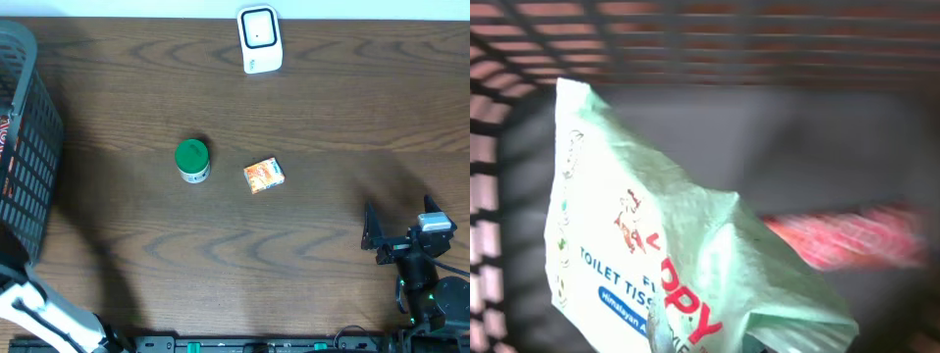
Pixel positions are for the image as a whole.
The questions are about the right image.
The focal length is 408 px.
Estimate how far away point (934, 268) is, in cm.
33.8
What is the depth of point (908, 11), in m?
0.180
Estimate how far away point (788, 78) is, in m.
0.286
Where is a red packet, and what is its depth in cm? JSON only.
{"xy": [841, 238], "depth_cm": 32.5}
